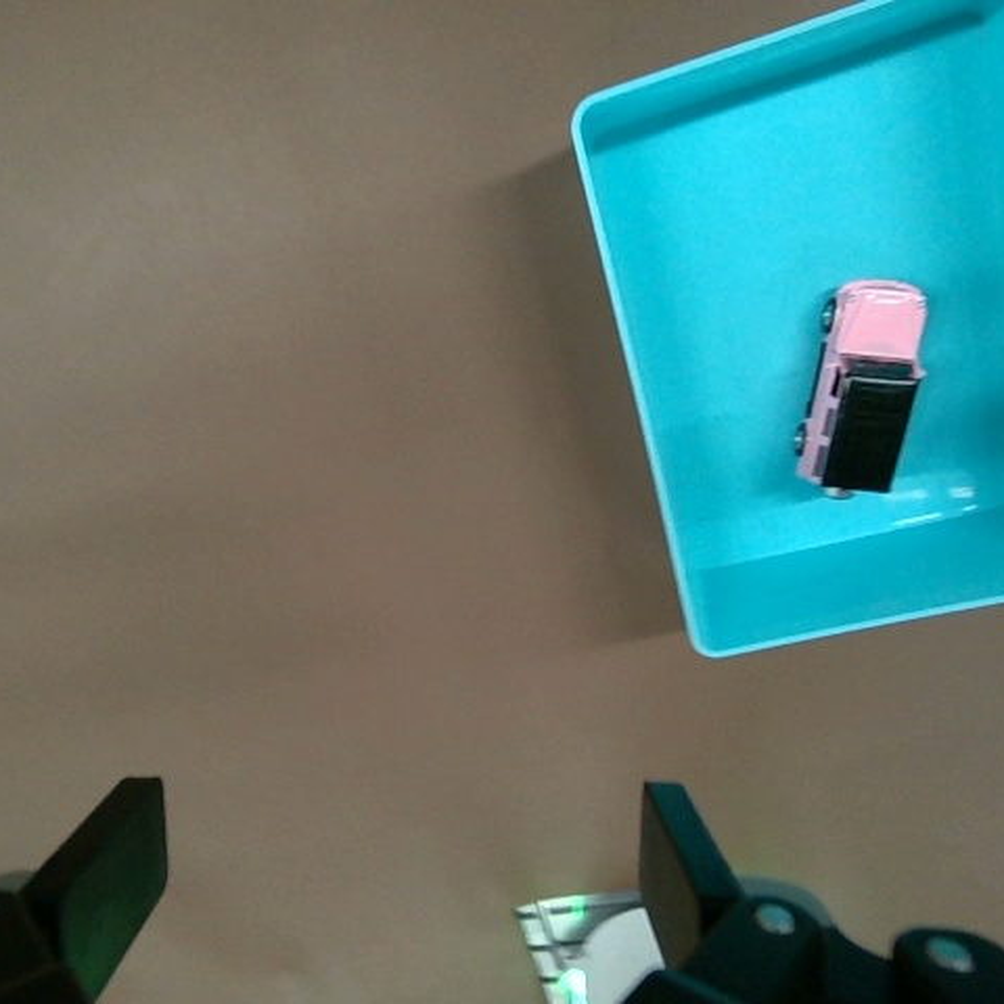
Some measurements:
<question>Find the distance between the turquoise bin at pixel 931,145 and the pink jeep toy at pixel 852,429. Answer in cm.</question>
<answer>16.5 cm.</answer>
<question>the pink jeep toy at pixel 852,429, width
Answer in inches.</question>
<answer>2.1 in.</answer>
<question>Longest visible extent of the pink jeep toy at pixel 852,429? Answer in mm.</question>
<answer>124 mm.</answer>
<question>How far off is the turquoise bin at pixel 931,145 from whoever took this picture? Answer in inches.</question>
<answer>17.6 in.</answer>
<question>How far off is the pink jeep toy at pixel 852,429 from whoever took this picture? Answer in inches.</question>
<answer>17.6 in.</answer>
